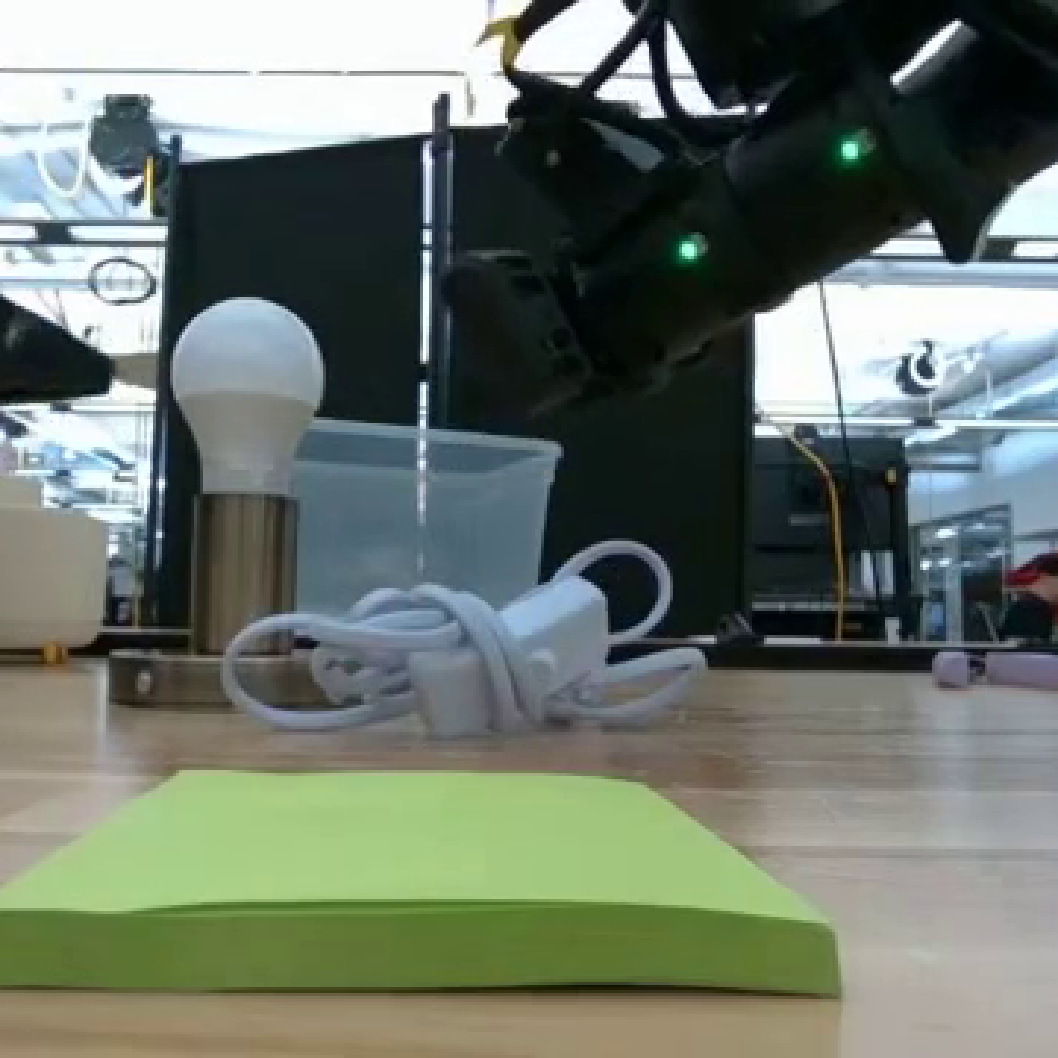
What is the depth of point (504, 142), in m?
0.343
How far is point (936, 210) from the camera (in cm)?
29.4
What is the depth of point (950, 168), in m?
0.290
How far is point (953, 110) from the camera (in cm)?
32.0
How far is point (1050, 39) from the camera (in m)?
0.293
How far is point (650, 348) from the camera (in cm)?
35.5
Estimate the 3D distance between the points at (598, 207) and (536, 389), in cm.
8.4
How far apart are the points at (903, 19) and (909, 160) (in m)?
0.059
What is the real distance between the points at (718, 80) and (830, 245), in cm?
7.0
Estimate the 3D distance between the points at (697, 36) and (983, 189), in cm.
10.2
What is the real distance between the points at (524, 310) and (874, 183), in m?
0.113
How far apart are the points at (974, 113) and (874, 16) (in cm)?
4.6
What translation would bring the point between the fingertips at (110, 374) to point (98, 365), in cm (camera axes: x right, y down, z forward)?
-0.1, -0.2, -1.0
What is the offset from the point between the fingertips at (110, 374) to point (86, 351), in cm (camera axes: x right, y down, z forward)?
-0.5, -0.7, -1.2
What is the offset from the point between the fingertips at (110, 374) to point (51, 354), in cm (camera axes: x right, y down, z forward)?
-1.6, -0.5, -1.8
